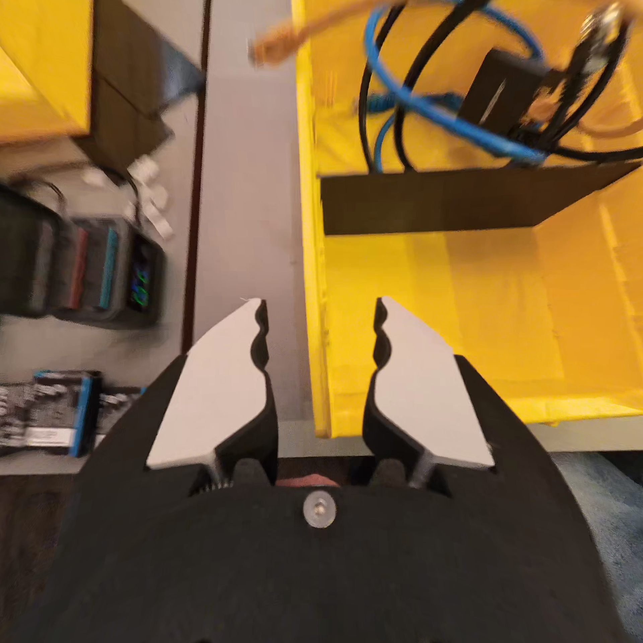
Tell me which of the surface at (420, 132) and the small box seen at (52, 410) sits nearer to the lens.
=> small box seen at (52, 410)
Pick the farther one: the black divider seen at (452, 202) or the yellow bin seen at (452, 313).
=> yellow bin
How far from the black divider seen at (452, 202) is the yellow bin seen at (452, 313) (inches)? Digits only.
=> 3.4
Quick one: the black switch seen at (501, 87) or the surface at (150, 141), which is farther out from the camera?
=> surface at (150, 141)
